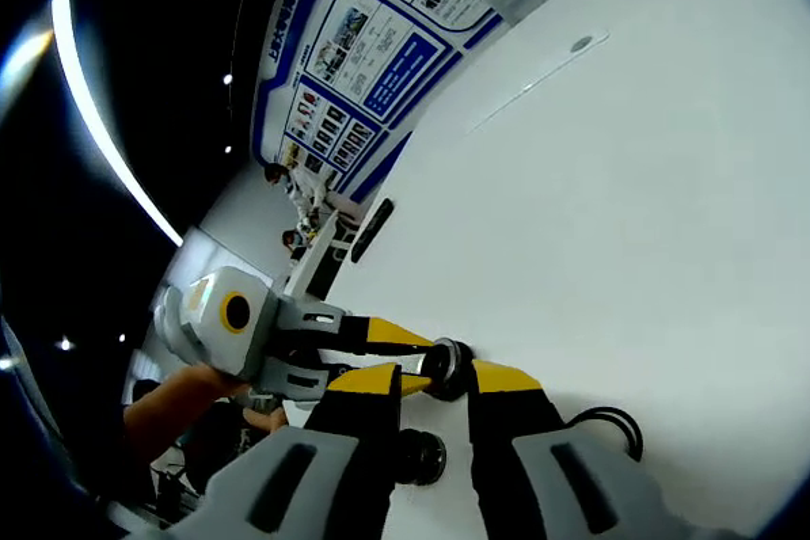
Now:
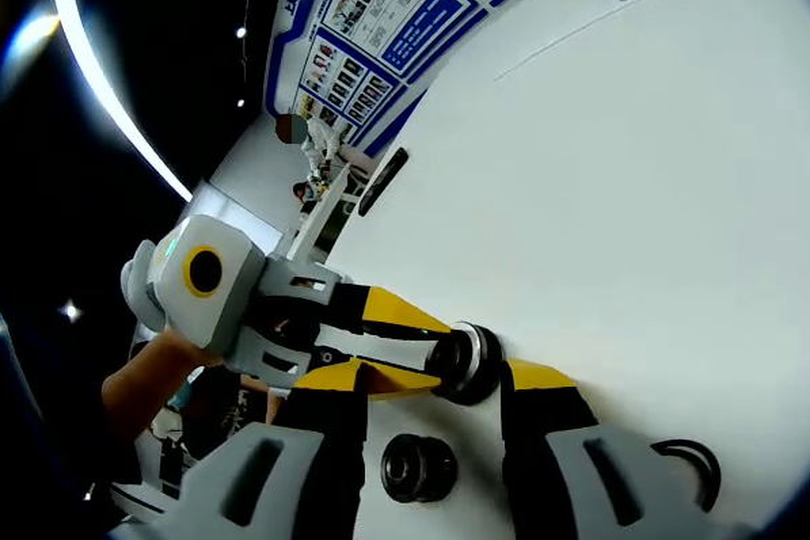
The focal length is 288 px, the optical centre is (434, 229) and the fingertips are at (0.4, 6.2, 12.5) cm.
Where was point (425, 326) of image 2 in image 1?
[415, 342]
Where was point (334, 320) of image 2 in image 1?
[340, 346]
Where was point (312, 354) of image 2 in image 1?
[330, 371]
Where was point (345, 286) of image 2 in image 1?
[349, 318]
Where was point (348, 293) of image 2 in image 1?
[352, 323]
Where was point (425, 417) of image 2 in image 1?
[419, 412]
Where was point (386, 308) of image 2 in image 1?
[384, 332]
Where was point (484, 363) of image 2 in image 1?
[459, 367]
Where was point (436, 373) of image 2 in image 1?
[428, 375]
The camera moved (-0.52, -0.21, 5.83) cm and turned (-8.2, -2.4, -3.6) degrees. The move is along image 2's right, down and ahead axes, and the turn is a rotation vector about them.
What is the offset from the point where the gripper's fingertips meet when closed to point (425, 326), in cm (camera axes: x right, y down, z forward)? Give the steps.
Match in image 1: (415, 342)
Lens distortion: too large to triangulate
Depth by eye ≈ 13.8 cm
Right of the camera ≈ -0.5 cm
Down from the camera ≈ 4.9 cm
From the fingertips = (right, down, depth) − fingertips = (-0.5, 4.9, 13.8) − (0.4, 6.2, 12.5) = (-0.9, -1.3, 1.3) cm
Between the fingers? maybe
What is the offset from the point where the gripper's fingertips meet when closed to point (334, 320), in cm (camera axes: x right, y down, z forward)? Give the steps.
Match in image 1: (340, 346)
Lens distortion: too large to triangulate
Depth by eye ≈ 15.0 cm
Right of the camera ≈ -5.6 cm
Down from the camera ≈ 5.2 cm
From the fingertips = (right, down, depth) − fingertips = (-5.6, 5.2, 15.0) − (0.4, 6.2, 12.5) = (-6.0, -1.0, 2.5) cm
Between the fingers? no
